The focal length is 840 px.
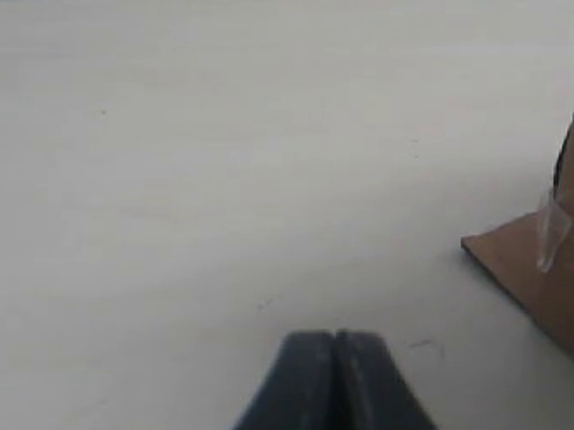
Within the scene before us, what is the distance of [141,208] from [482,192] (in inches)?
6.84

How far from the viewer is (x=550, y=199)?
31.5cm

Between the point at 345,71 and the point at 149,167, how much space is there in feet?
0.497

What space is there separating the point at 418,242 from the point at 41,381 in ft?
0.577

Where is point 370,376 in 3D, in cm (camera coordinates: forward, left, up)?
(10.2, -1.0, -1.9)

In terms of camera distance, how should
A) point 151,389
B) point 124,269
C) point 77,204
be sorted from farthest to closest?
point 77,204, point 124,269, point 151,389

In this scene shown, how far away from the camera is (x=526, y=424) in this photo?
31.4 cm

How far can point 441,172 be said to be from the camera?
1.456 feet

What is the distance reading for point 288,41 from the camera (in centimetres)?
57.2

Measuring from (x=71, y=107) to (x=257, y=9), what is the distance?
17.4cm

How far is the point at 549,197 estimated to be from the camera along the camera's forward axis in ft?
1.046

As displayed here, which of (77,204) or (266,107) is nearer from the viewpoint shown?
(77,204)

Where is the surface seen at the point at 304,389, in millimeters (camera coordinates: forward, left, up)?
(98, -2, -20)

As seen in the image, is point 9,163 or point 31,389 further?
point 9,163

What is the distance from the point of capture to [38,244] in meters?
0.409

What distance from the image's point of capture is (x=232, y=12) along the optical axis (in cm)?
61.2

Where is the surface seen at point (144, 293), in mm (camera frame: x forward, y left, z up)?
(379, 62, -35)

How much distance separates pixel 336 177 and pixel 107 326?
0.476 feet

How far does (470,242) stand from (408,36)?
22.9 centimetres

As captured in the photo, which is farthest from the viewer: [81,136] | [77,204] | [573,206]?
[81,136]

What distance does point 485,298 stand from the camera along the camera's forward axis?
36.6 centimetres

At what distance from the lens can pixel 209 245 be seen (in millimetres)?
403
